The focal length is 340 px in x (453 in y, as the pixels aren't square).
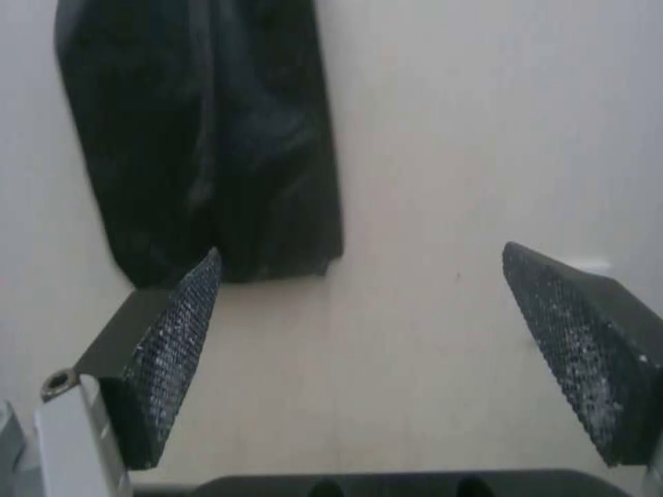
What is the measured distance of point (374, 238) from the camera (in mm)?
463

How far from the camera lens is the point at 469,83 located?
0.398 metres

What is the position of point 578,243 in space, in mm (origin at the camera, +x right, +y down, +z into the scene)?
(326, -5, 437)

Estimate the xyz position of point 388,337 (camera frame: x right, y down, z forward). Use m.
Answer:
(0.085, 0.102, 0.506)

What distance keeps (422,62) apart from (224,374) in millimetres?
463

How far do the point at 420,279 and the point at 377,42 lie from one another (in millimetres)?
241

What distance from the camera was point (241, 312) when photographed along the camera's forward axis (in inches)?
20.40

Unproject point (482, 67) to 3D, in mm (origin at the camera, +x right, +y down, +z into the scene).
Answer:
(177, -160, 392)

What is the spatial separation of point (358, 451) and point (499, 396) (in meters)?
0.241

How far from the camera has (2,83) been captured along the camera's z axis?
0.437 meters

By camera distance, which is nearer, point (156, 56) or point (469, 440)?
point (156, 56)

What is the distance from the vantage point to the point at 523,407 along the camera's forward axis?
0.518 meters

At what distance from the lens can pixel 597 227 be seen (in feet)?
1.404

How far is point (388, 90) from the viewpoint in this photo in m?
0.408

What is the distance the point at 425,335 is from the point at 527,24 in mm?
324

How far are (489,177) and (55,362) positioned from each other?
29.03 inches

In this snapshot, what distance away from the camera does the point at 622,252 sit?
1.420ft

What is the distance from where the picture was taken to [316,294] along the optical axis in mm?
497

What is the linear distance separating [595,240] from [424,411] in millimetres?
304
